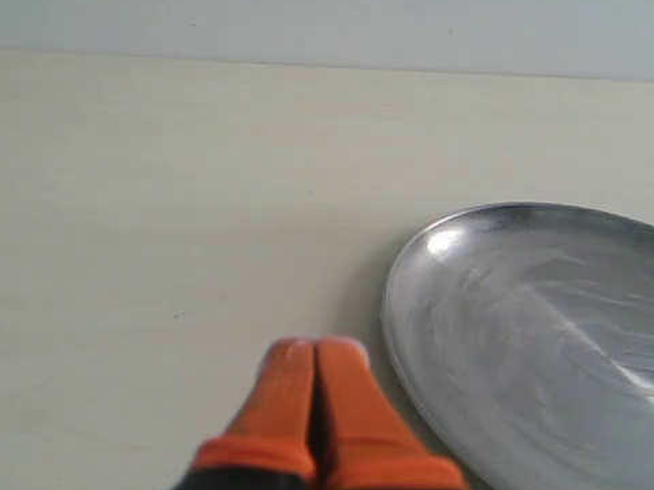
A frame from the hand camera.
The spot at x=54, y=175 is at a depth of 0.461 m.
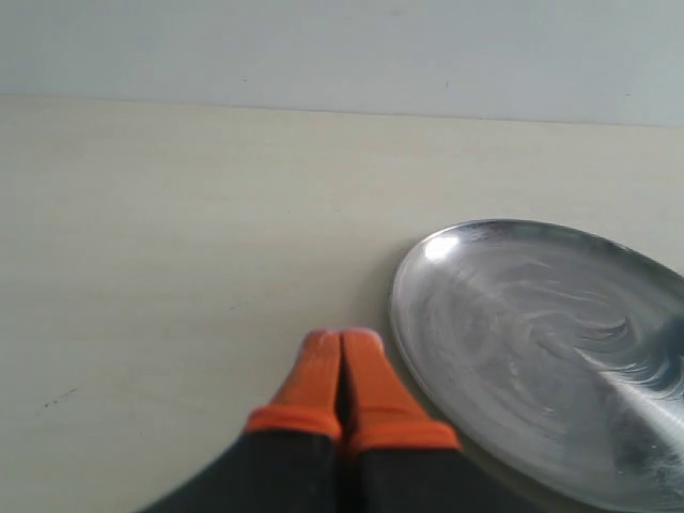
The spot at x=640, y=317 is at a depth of 0.391 m.
